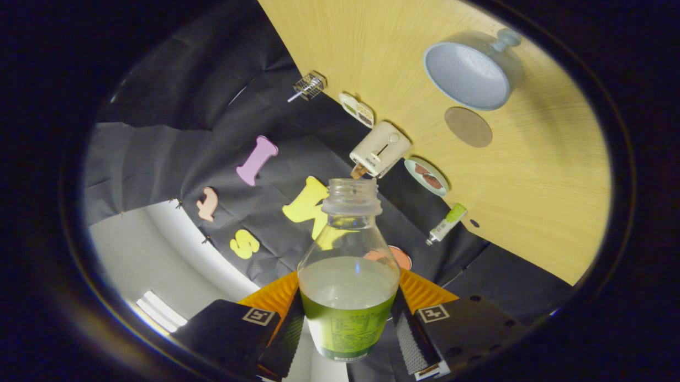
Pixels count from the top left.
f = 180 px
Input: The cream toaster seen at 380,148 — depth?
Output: The depth is 48.6 cm.
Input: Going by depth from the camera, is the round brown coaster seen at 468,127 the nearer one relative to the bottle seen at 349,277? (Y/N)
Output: N
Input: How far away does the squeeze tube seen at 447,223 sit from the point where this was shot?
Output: 58.1 cm or so.
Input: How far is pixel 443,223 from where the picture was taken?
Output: The camera is 59.4 cm from pixel 443,223.
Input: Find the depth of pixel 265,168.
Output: Maybe 89.1 cm.
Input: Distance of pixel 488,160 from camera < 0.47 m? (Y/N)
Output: Y
